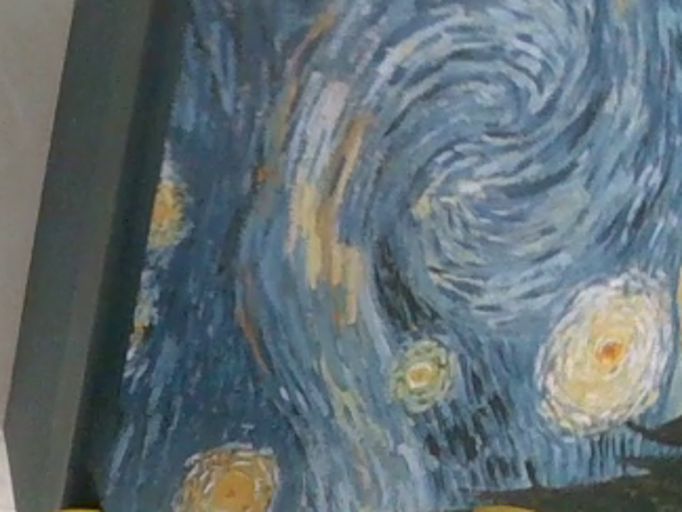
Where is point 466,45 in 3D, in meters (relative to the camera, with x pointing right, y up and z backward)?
(0.014, 0.024, -0.093)

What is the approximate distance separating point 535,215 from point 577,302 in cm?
1.5

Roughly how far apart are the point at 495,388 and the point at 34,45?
98mm

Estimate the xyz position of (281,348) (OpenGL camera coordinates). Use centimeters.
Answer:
(-0.7, -1.0, -9.3)

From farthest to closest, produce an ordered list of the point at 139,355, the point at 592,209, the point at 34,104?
the point at 34,104, the point at 592,209, the point at 139,355

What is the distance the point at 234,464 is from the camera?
94mm

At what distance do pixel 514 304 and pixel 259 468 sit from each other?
3.8 cm

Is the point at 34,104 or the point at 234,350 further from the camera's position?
the point at 34,104

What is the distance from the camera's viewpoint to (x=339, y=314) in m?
0.095

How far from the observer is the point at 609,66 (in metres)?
0.103

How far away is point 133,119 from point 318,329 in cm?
3.1

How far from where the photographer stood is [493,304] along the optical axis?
0.342ft

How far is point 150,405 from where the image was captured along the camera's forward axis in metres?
0.088

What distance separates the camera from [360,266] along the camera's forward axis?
95mm

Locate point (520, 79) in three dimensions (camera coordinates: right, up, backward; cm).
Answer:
(2.1, 2.1, -9.8)

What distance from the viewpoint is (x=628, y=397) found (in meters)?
0.119

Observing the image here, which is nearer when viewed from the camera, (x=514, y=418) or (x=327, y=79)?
(x=327, y=79)

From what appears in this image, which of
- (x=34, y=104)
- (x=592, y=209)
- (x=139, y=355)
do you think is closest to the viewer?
(x=139, y=355)

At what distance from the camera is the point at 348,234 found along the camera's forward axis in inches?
3.66

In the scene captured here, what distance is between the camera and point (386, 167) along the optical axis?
0.305ft

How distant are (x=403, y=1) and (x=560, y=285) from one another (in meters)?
0.042

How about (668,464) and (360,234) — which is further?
(668,464)
